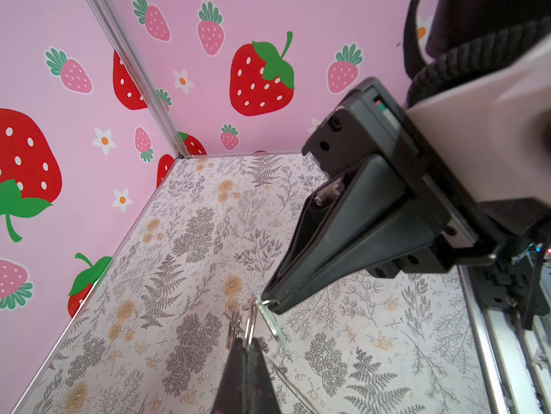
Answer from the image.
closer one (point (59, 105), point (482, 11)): point (482, 11)
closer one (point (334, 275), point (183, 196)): point (334, 275)
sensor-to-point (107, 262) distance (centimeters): 55.7
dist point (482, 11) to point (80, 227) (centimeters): 67.9
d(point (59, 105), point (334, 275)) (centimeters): 64.7
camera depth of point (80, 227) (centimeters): 49.1
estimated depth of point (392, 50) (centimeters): 51.2
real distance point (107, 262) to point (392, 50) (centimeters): 80.2
